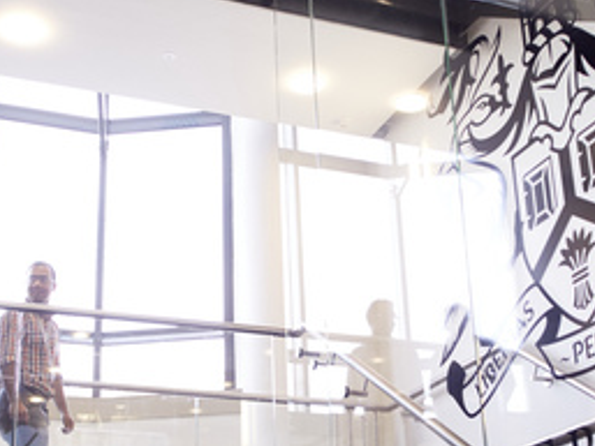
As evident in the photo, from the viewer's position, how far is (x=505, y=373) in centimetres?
311

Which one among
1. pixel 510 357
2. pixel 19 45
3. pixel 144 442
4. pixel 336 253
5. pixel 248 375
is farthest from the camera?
pixel 248 375

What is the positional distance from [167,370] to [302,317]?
480 cm

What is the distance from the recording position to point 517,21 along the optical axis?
3239mm

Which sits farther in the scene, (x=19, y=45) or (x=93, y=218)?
(x=93, y=218)

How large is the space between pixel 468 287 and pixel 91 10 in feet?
13.4

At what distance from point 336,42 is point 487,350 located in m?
2.32

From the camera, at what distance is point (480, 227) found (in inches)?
132

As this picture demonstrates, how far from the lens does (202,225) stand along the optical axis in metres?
10.9

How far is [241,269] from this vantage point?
962cm

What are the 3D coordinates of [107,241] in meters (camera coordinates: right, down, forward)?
(-1.91, 0.19, 10.75)

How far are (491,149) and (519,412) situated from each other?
848mm

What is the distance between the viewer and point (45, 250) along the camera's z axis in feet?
34.7

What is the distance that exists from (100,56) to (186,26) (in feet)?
2.36

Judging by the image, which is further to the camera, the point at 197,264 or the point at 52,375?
the point at 197,264

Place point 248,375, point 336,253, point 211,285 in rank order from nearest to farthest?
1. point 336,253
2. point 248,375
3. point 211,285

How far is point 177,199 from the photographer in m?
11.0

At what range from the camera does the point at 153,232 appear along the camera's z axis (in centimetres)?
1083

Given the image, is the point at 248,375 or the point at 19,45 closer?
the point at 19,45

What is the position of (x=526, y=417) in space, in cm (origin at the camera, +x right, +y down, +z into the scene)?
(65, 55, 295)

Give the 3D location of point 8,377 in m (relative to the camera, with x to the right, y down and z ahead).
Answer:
(-1.48, 0.79, 5.40)

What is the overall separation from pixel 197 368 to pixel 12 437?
16.6 ft

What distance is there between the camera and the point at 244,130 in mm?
10300
